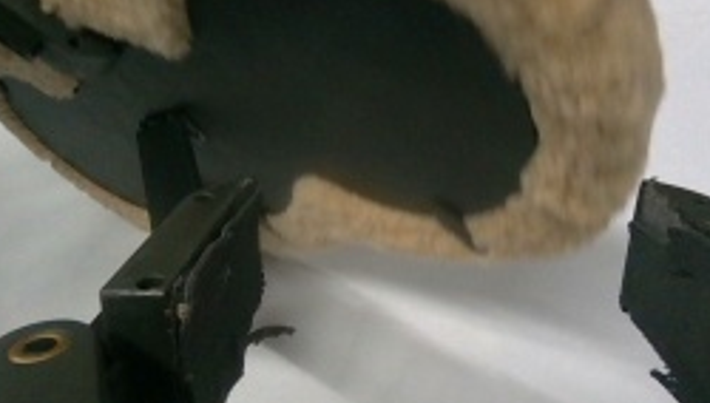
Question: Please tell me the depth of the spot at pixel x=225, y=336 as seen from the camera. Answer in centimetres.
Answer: 9 cm.

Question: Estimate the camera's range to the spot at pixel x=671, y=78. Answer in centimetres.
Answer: 30 cm.

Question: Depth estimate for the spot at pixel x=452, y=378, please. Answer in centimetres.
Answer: 21 cm.

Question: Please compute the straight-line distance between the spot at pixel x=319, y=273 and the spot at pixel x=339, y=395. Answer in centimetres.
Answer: 6 cm.

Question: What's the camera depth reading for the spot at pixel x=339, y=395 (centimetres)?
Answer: 22 cm.

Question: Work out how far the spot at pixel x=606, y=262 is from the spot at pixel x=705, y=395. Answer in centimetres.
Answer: 16 cm.

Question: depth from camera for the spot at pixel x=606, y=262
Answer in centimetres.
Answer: 23 cm.

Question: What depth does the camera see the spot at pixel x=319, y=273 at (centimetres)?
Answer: 27 cm.

